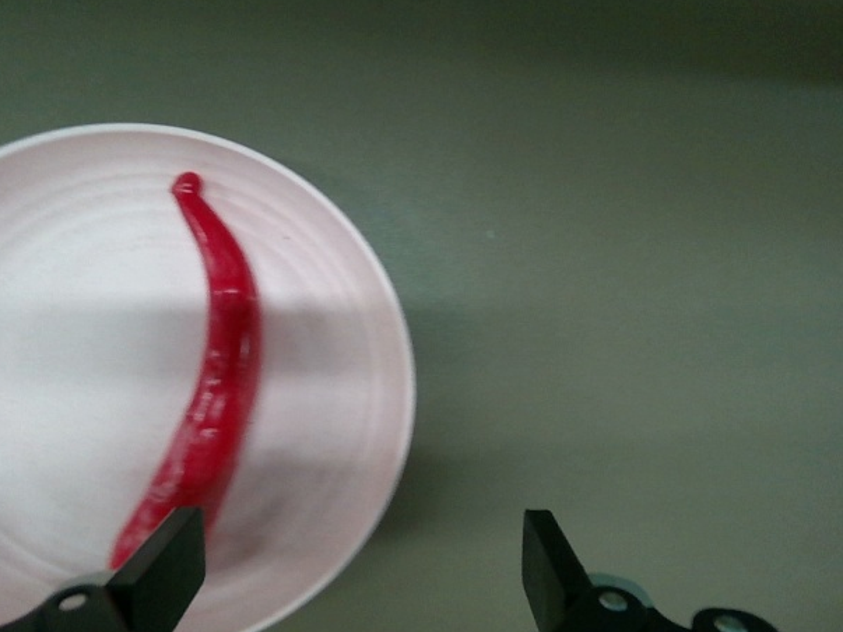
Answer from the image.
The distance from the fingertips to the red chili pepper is 89 mm.
